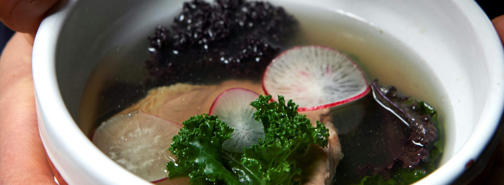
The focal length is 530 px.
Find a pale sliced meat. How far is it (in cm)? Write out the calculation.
Location: (185, 99)
Opposite edges: (119, 113), (260, 84)
Size in the image = √((260 - 119)² + (113 - 84)²) = 144 px
Physical size ≈ 5.0 cm
Depth = focal length × physical size / size in the image = 530 × 5.0 / 144 = 18.4 cm
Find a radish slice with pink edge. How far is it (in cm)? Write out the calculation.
Location: (314, 77)
Opposite edges: (263, 74), (367, 81)
Size in the image = √((367 - 263)² + (81 - 74)²) = 104 px
Physical size ≈ 3.9 cm
Depth = focal length × physical size / size in the image = 530 × 3.9 / 104 = 19.9 cm
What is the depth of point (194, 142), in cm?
14.6
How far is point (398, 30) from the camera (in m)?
0.218
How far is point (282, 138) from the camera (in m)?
0.143
